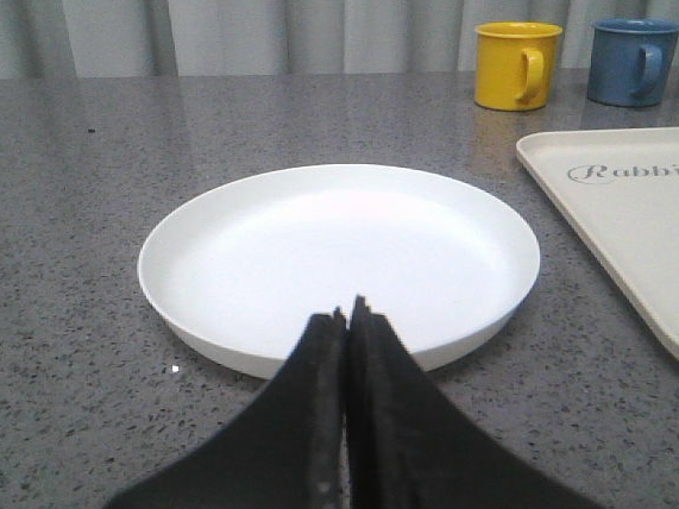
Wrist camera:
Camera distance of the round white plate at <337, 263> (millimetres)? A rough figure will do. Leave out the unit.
299
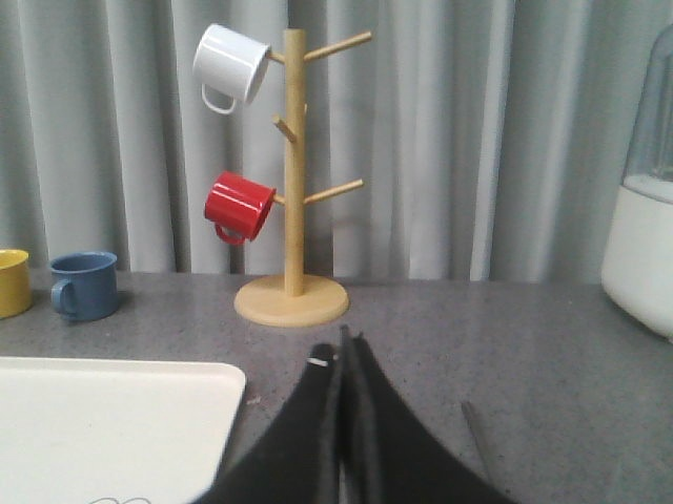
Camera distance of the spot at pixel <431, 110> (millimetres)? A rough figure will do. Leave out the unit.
703
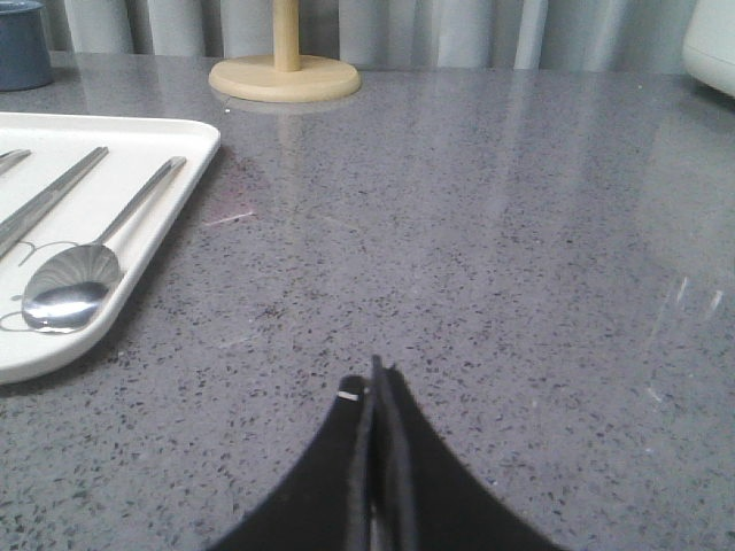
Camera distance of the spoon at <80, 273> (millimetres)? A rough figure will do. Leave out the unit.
246
